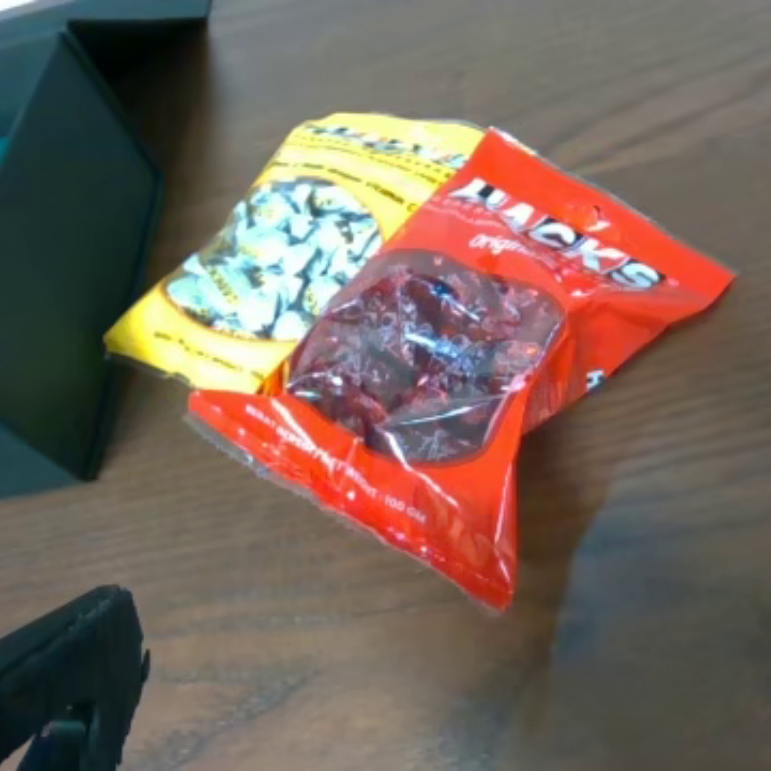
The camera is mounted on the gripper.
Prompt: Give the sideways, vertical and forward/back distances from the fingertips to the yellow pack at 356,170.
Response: Left by 1.8 inches / up by 1.3 inches / forward by 8.8 inches.

